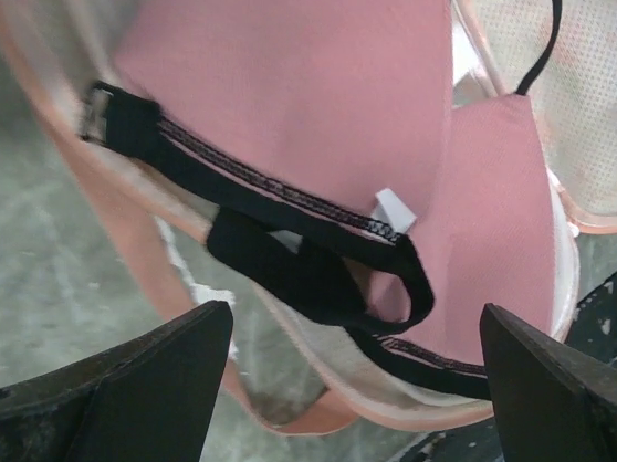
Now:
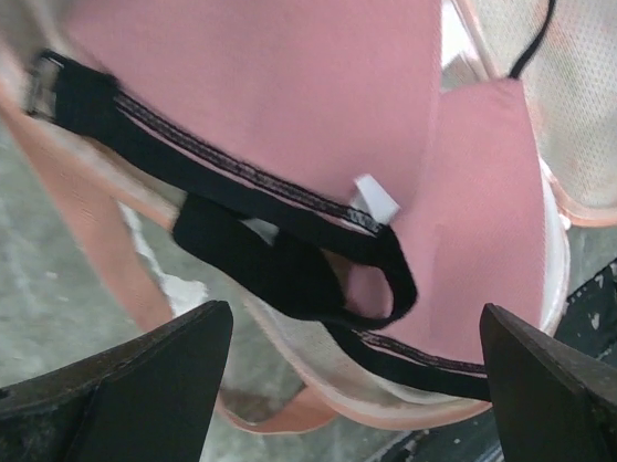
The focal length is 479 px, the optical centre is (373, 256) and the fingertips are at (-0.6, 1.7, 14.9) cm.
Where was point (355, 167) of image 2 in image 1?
[375, 181]
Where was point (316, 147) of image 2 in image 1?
[338, 163]
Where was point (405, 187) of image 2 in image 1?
[421, 198]
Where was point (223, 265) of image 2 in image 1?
[252, 274]
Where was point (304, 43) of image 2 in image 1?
[326, 67]
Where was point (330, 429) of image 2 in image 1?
[351, 431]
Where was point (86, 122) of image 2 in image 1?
[133, 145]
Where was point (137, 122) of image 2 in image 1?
[178, 144]
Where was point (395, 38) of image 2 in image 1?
[408, 59]
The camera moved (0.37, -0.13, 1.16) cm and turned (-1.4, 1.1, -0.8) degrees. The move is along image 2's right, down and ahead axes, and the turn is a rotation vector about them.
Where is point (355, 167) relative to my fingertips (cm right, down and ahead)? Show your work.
In image 1: (375, 181)
Lens distortion: small, but the shift is too small to rely on once the turn is undone
Depth by eye ≈ 16.8 cm
Right of the camera = (x - centre x) × depth / focal length = (355 - 373) × 16.8 / 479 = -0.6 cm
Down from the camera = (y - centre y) × depth / focal length = (167 - 256) × 16.8 / 479 = -3.1 cm
From the fingertips = (right, down, depth) - fingertips = (-0.6, -3.1, 16.8) - (-0.6, 1.7, 14.9) = (0.0, -4.8, 1.9) cm
Would the fingertips close on that exact spot? no
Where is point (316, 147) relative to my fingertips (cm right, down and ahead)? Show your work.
In image 1: (338, 163)
Lens distortion: small
Without the rotation = (338, 163) rotated by (1.4, -1.1, 0.8) degrees = (330, 150)
Shift in x = 330 - 316 = 14 px
Pixels from centre = 330 - 373 = -43 px
Depth = (focal length × move right - pixels from centre × move ahead) / shift = (479 × 0.37 - (-43) × 1.16) / 14 = (177.23 - (-49.88)) / 14 = 227.11 / 14 = 16.2 cm
Right of the camera = (x - centre x) × depth / focal length = (316 - 373) × 16.2 / 479 = -1.9 cm
Down from the camera = (y - centre y) × depth / focal length = (147 - 256) × 16.2 / 479 = -3.7 cm
From the fingertips = (right, down, depth) - fingertips = (-1.9, -3.7, 16.2) - (-0.6, 1.7, 14.9) = (-1.3, -5.4, 1.3) cm
Would the fingertips close on that exact spot? no
